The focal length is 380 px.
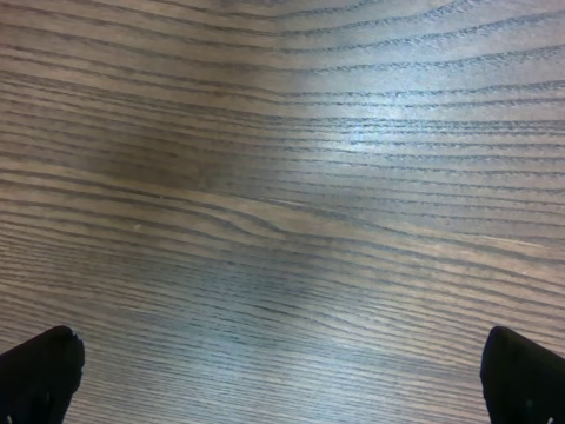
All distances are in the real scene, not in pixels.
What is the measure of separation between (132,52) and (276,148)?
78 millimetres

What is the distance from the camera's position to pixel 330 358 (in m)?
0.207

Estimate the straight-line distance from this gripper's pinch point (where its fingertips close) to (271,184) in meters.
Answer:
0.101

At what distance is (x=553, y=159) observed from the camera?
0.585 feet

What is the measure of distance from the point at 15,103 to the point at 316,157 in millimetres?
145

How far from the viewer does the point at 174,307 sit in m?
0.202

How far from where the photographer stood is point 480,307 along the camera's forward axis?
0.197 meters

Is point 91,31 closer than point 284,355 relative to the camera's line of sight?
Yes

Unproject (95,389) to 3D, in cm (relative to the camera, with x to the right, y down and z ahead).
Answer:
(-10.8, 10.3, 21.7)

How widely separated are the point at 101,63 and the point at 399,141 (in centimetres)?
14.1

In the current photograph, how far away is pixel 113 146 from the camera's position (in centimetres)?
18.1

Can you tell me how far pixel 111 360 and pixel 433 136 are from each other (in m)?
0.207

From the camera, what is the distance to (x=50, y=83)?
0.175 metres

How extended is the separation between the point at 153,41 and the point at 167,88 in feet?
0.069

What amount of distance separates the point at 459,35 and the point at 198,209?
142mm

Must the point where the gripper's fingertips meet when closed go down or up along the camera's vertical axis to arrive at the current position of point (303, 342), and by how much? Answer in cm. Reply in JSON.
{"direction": "down", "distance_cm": 3.6}

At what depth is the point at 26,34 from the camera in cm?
17.0

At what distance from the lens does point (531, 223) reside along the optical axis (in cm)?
18.6

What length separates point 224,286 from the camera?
0.198 m

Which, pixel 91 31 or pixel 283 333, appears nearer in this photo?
pixel 91 31

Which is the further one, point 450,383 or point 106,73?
point 450,383

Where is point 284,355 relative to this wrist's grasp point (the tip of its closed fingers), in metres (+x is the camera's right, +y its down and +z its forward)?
(0.004, 0.044, 0.113)

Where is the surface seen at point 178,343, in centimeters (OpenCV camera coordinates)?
(-5.7, 7.2, 20.8)

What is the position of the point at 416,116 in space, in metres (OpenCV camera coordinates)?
(0.061, -0.044, 0.175)

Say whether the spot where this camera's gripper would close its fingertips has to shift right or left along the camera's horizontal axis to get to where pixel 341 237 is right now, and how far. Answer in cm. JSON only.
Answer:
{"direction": "right", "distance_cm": 3.2}
